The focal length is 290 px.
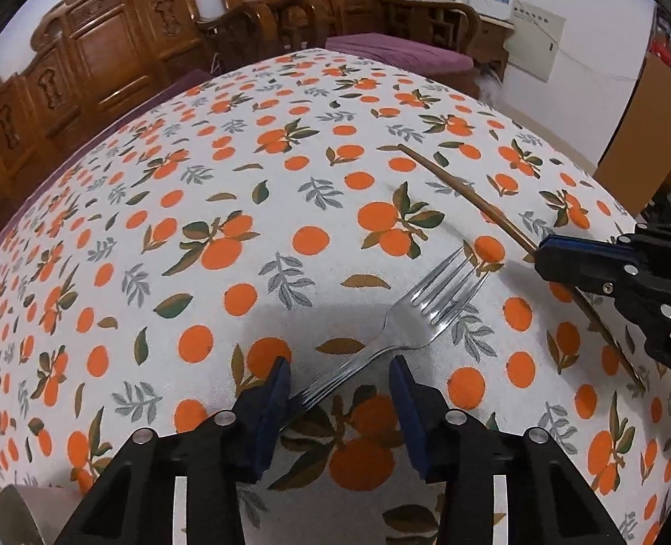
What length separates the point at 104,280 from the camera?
162 millimetres

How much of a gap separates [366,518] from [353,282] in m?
0.117

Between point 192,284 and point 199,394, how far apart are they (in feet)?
0.215

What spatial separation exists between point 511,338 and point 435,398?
7.5cm

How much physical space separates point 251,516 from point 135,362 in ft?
0.344

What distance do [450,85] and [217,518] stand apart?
1075mm

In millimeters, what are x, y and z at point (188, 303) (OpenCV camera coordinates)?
(-84, 17, 148)

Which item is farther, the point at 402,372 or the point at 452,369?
the point at 452,369

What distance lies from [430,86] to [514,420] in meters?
0.380

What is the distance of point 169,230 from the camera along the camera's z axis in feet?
0.594

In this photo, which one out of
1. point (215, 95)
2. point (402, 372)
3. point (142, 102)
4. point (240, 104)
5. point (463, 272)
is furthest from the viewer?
point (142, 102)

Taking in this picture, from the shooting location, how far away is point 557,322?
0.131m

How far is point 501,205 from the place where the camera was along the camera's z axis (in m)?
0.181

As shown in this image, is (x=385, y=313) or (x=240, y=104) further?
(x=240, y=104)

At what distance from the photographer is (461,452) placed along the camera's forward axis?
5.7 centimetres

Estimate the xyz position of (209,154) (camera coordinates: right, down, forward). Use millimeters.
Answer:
(-116, -111, 230)

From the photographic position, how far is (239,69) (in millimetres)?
395

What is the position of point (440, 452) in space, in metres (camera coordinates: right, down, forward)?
(0.029, 0.049, 0.063)

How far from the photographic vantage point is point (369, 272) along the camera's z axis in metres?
0.154

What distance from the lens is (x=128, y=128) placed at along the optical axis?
318 millimetres

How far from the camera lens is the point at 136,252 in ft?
0.567

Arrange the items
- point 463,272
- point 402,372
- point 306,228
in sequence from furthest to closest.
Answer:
1. point 306,228
2. point 463,272
3. point 402,372

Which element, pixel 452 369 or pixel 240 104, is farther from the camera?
pixel 240 104
